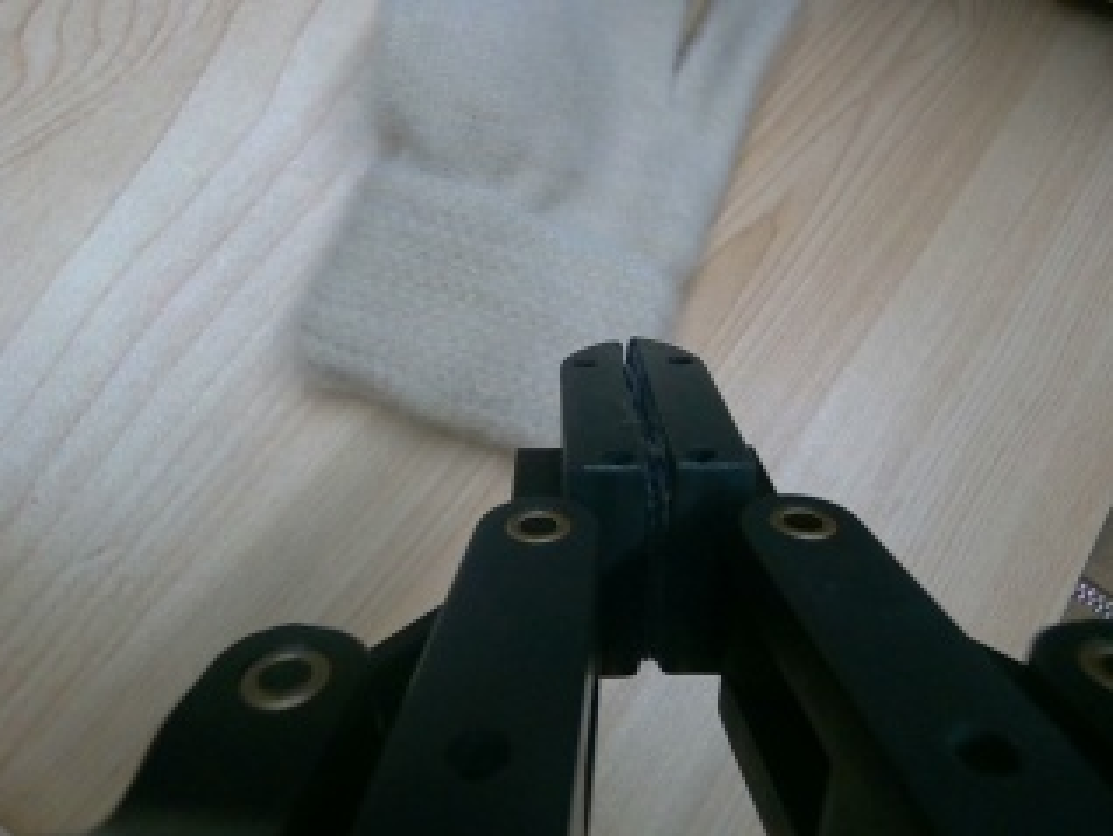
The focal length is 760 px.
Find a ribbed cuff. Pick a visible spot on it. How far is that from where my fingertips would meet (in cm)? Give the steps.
Where the fingertips would meet: pixel (642, 433), depth ≈ 11.2 cm
Ribbed cuff: pixel (509, 299), depth ≈ 16.4 cm
Forward = object depth − fingertip depth = 16.4 − 11.2 = 5.2 cm
Right of the fingertips ≈ -2.4 cm
Down from the fingertips ≈ -2.8 cm
Distance = √(forward² + right² + down²) = √(5.2² + (-2.4)² + (-2.8)²) = 6.4 cm
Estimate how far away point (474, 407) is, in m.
0.160
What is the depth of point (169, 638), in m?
0.149
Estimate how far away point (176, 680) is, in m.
0.148
